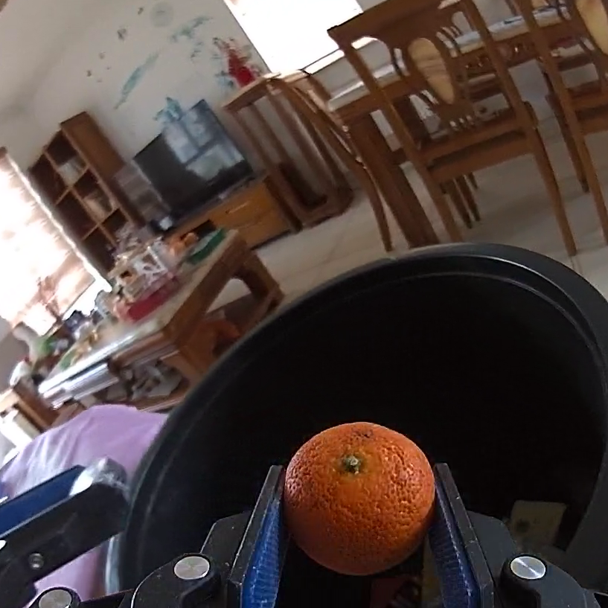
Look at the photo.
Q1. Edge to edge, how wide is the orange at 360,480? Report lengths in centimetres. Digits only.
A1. 3.8

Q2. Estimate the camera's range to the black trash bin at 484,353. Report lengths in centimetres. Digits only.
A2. 27.4

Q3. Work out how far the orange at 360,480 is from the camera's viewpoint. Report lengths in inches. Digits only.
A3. 4.3

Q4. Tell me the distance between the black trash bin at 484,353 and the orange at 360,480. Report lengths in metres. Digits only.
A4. 0.187

